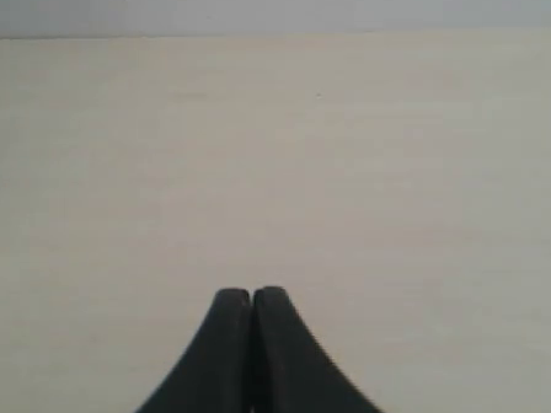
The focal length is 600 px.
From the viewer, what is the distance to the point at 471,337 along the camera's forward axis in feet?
1.13

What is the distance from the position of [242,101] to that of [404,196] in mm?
183

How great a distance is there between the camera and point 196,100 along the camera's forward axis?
0.55 m

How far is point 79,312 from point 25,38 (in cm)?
41.7

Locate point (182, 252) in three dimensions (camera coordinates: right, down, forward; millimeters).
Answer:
(-60, 30, 390)

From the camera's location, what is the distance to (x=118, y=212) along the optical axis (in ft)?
1.38

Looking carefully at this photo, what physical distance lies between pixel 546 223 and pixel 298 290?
181 mm

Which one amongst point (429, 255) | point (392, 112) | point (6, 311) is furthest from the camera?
point (392, 112)

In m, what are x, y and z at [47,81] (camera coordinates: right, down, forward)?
(-0.221, -0.121, 0.571)

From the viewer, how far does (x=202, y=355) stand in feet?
0.30

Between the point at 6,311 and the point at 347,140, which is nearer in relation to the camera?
the point at 6,311

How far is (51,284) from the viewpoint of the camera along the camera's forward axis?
14.43 inches

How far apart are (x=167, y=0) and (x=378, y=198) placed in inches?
13.49

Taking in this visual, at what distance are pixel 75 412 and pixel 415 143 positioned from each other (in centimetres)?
32.4

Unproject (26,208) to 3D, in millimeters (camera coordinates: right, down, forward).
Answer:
(-175, 1, 421)

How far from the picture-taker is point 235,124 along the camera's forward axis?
0.51 m

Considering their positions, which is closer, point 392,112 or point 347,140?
point 347,140

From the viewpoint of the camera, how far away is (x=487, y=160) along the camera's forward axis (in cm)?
47.9

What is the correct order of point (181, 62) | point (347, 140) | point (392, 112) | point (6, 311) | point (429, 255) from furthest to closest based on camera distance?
point (181, 62), point (392, 112), point (347, 140), point (429, 255), point (6, 311)

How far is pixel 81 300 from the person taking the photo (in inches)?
14.05

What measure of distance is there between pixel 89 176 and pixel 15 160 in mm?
67

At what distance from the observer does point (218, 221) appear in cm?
41.4
